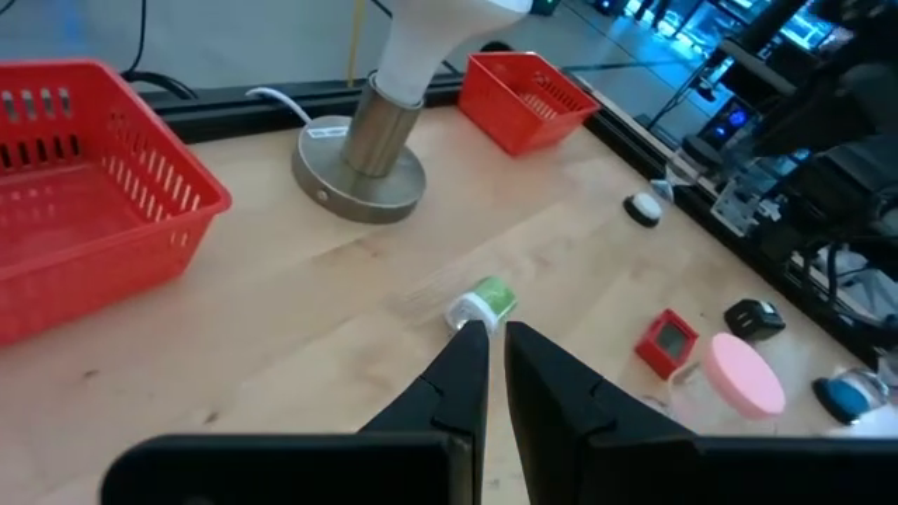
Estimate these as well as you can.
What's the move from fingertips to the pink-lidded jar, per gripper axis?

Right 12 centimeters, down 7 centimeters, forward 8 centimeters.

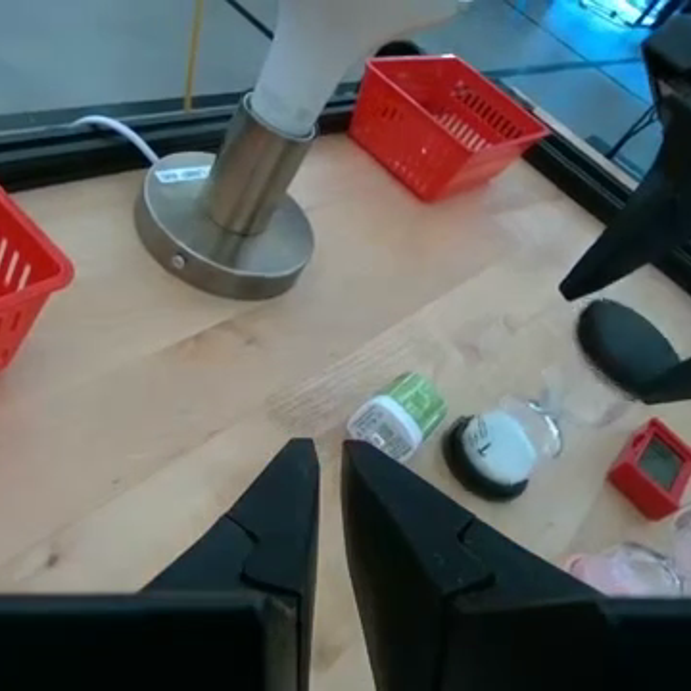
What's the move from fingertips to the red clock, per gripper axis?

Right 20 centimeters, down 12 centimeters, forward 20 centimeters.

